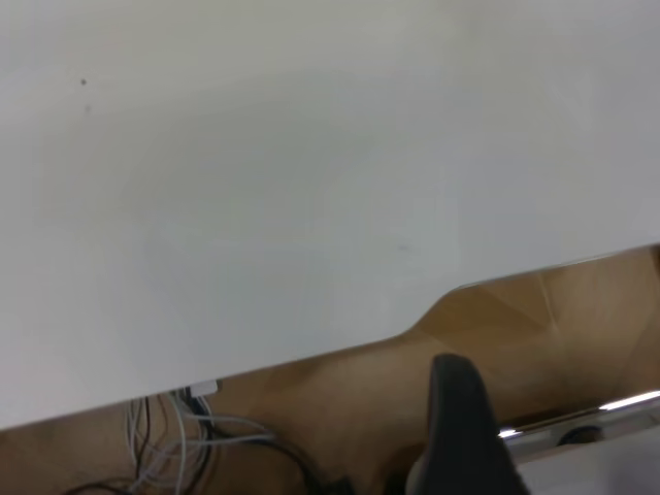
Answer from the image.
Out of pixel <131, 143> and the wood-toned floor at <351, 403>, closest to the camera is pixel <131, 143>.
Looking at pixel <468, 119> and pixel <527, 388>, the camera sits closer to pixel <468, 119>.
The distance from pixel <527, 388> to the wood-toned floor at <351, 403> is 346 millimeters.
Measured from the camera, the farther of pixel <204, 53> and pixel <281, 413> is pixel <281, 413>.
The camera sees pixel <257, 91> at a depth of 480 millimeters.
The z-distance from the camera to pixel <190, 120> is 475 millimeters.
The 3D distance between pixel <190, 120> and pixel <257, 91> comes to 55 millimeters.
